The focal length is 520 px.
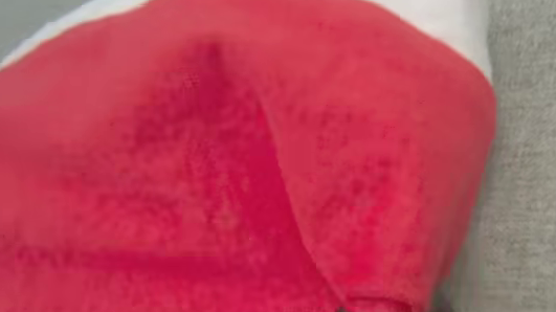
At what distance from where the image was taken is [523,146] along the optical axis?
0.352 ft

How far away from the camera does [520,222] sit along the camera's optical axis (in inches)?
3.82

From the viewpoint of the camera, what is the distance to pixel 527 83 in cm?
11.7

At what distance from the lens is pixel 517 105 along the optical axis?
115mm

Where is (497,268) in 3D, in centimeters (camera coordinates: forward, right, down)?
(9.4, 4.3, 2.1)

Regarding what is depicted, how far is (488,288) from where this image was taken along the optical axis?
93mm

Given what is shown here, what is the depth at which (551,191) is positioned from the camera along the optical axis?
0.098m

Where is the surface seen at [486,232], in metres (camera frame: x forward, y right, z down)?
(0.100, 0.042, 0.015)

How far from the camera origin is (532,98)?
0.373 ft

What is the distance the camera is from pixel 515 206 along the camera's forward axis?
0.100 m

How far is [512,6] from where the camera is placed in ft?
0.441
